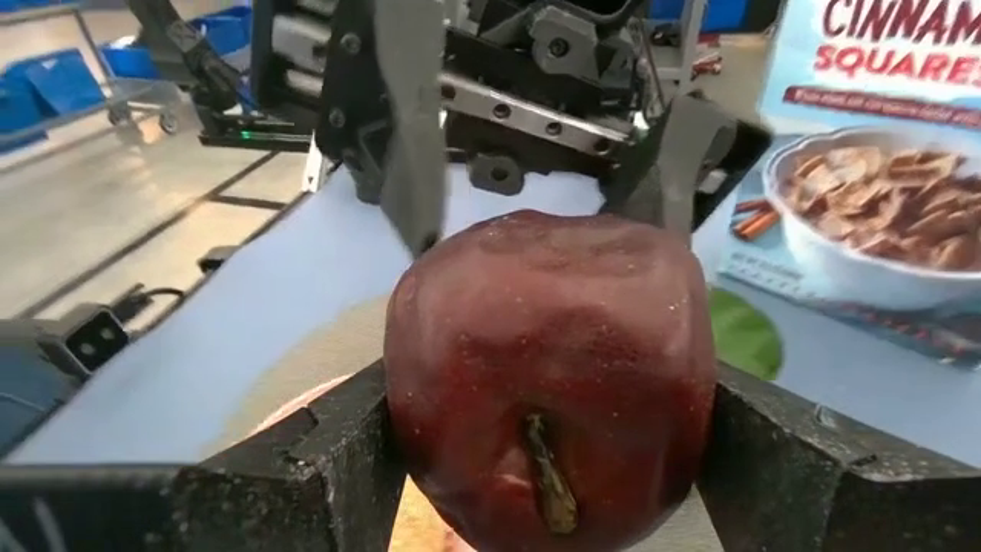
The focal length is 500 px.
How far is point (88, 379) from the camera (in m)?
0.397
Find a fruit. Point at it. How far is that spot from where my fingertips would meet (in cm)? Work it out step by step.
Where the fingertips would meet: pixel (539, 364), depth ~ 10.9 cm
Fruit: pixel (549, 358), depth ~ 6.8 cm
Ahead = object depth - fingertip depth = 6.8 - 10.9 = -4.1 cm
Right of the fingertips ~ -0.3 cm
Down from the fingertips ~ -0.8 cm
Distance = sqrt(ahead**2 + right**2 + down**2) = sqrt((-4.1)**2 + (-0.3)**2 + (-0.8)**2) = 4.2 cm
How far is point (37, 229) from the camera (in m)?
2.439
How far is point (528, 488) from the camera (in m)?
0.072
